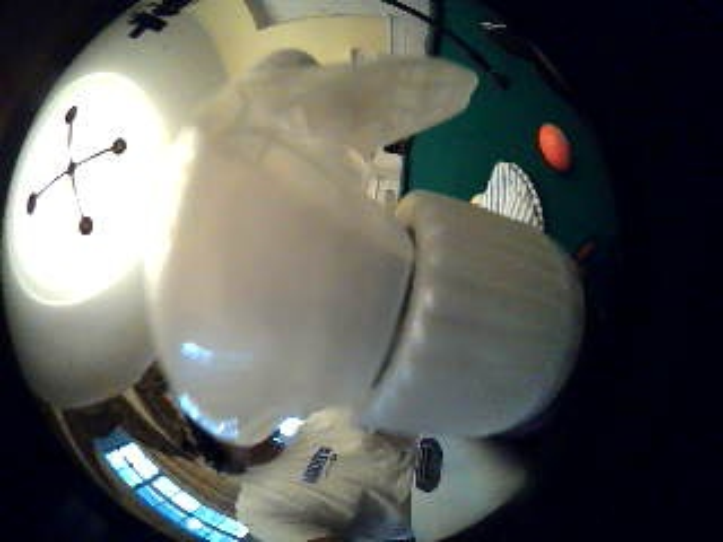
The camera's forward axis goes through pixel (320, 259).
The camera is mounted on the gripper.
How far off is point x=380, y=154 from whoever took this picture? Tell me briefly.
About 2.49 meters.
